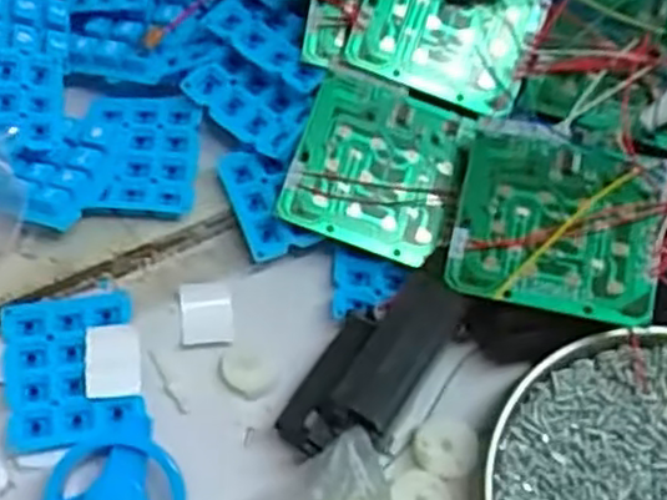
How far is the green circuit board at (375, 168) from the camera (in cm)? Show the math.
Edges: (300, 138), (457, 195)
Real size ≈ 6.8 cm
Apparent size = sqrt((457 - 300)^2 + (195 - 138)^2) = 167 px
Focal length ≈ 890 px
Depth = focal length * real size / apparent size = 890 * 6.8 / 167 = 36.2 cm
